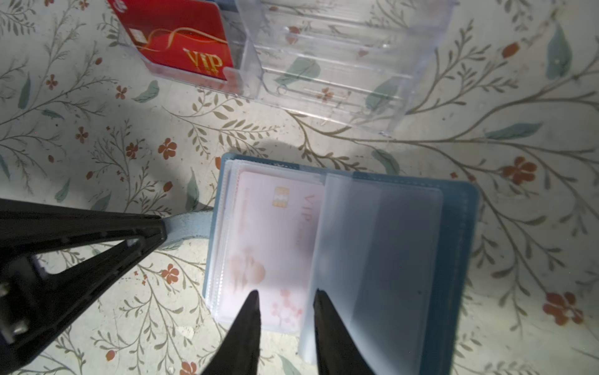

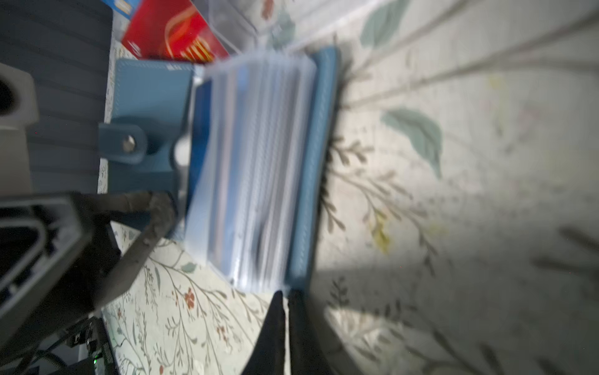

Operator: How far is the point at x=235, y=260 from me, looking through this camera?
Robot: 9.2 cm
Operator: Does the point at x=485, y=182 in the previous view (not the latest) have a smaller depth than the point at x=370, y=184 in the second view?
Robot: no
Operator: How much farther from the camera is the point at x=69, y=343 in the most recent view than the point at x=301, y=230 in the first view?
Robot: 25.1 cm
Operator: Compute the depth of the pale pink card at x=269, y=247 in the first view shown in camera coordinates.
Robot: 12.8 cm
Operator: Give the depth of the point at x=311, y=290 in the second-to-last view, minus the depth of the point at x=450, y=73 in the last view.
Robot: 4.9 cm
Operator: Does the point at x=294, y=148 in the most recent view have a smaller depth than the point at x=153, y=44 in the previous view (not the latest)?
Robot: yes
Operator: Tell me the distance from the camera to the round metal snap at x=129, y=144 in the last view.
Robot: 12.7 cm
